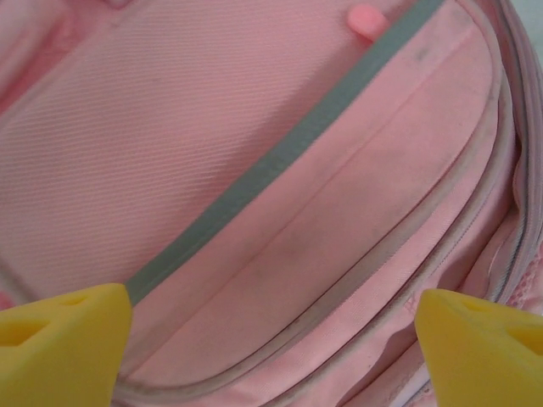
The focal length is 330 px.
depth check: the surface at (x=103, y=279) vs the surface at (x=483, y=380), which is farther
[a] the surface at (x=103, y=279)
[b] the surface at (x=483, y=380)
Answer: [a] the surface at (x=103, y=279)
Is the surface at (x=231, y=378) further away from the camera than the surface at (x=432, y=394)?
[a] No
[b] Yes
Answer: [a] No
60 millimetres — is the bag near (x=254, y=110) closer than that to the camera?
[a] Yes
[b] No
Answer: [b] No
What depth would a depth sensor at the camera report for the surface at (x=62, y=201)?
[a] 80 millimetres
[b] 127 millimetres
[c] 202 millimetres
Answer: [b] 127 millimetres
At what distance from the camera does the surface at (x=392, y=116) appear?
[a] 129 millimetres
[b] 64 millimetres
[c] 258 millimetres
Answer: [a] 129 millimetres
